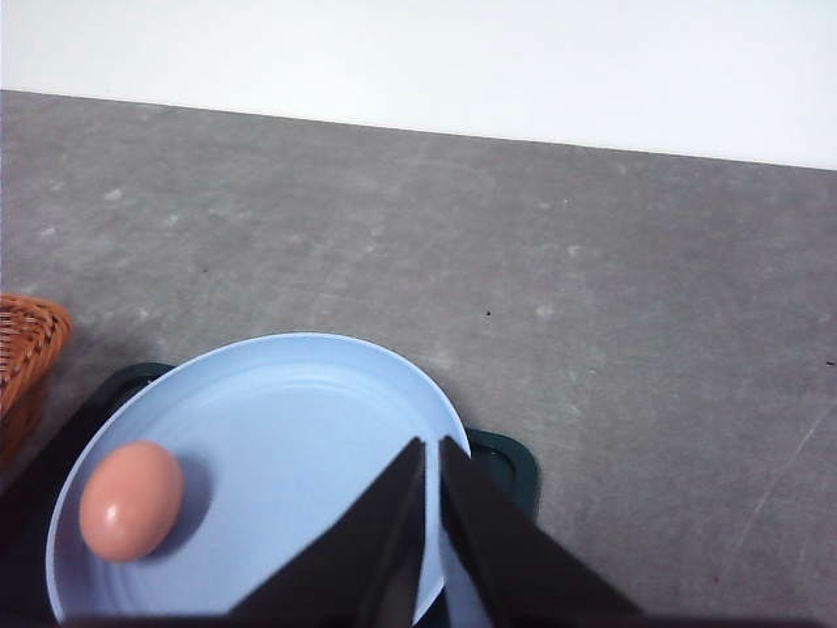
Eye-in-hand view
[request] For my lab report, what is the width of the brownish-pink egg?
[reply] 43 mm
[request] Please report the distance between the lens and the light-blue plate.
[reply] 337 mm
